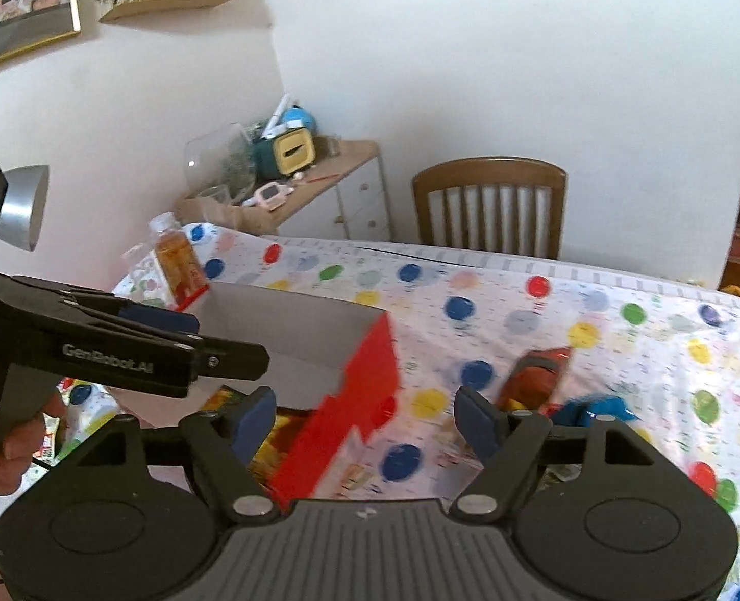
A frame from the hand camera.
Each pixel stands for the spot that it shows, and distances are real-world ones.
Between the spot at pixel (518,213) and the spot at pixel (241,467), the distance is 43.5 inches.
Between the spot at pixel (691,263) and the spot at pixel (242,324), the distance is 52.1 inches.
Between the spot at pixel (151,386) and the spot at pixel (277,22), the distance is 55.4 inches.
The distance from the camera to the spot at pixel (241,467) comes out to 2.6 inches.
Measured from the camera, the spot at pixel (242,324) is 19.7 inches away.
The spot at pixel (691,263) has a depth from the camera of 36.6 inches.
Measured from the camera, the spot at pixel (277,22) is 42.1 inches away.
Relative to the camera, the spot at pixel (151,386) sits at a depth of 5.4 inches.
